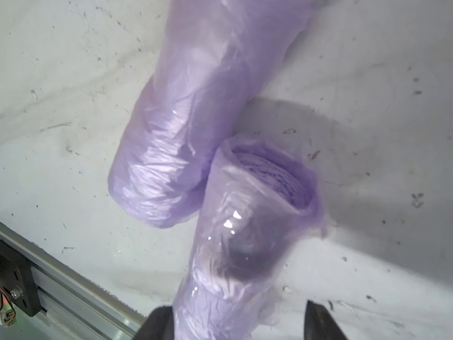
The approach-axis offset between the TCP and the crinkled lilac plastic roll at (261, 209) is 1.2 centimeters.
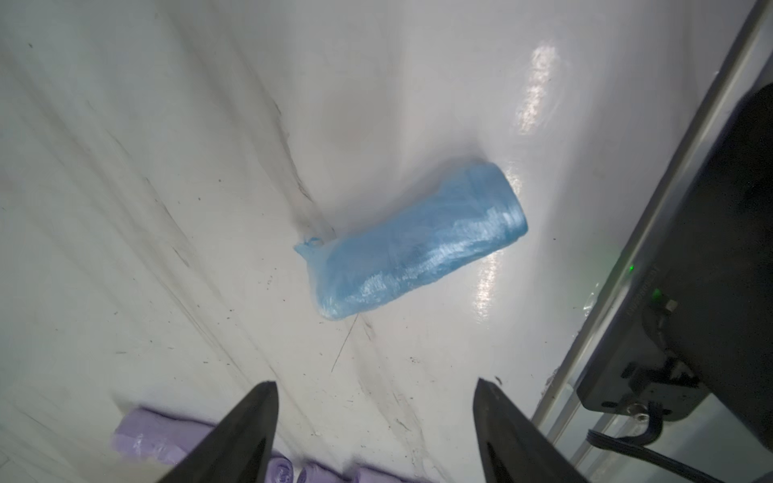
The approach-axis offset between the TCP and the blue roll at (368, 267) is 4.8 centimeters.
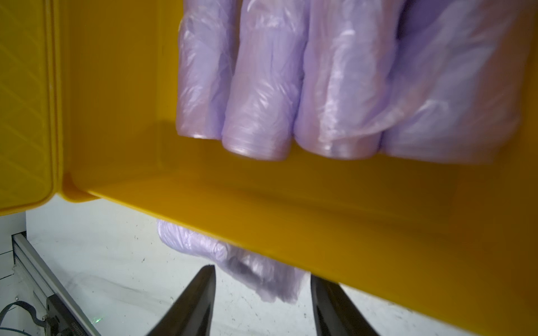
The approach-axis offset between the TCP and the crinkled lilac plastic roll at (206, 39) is 4.8 centimeters.
